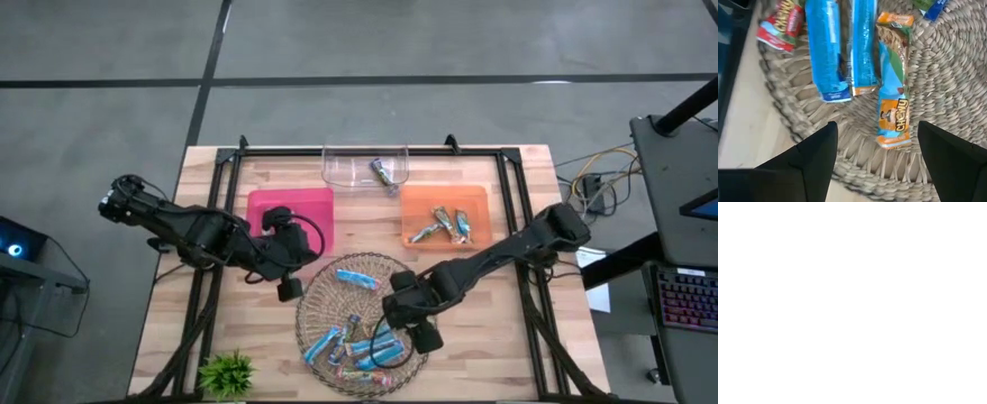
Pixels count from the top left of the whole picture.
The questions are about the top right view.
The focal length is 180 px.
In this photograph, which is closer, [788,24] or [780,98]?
[788,24]

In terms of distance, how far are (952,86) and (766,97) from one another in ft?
0.689

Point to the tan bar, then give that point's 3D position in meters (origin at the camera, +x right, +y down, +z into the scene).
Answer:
(893, 107), at (0.039, 0.006, 0.172)

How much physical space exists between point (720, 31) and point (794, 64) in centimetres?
10.3

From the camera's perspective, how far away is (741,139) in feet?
0.763

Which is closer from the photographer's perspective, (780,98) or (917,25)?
(917,25)

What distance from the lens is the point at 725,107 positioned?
0.234 meters

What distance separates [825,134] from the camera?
0.086 meters

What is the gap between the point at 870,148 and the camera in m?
0.204

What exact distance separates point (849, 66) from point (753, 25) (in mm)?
130

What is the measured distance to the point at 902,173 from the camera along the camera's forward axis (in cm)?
19.9

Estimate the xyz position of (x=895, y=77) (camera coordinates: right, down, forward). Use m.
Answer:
(0.040, -0.022, 0.168)

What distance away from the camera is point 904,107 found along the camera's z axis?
173 millimetres

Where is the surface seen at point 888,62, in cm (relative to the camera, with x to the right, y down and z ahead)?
(3.4, -3.6, 16.9)

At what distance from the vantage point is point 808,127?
8.41 inches

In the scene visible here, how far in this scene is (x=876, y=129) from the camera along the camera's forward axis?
20.1 cm

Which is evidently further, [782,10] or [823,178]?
[782,10]

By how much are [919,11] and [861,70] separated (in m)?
0.086
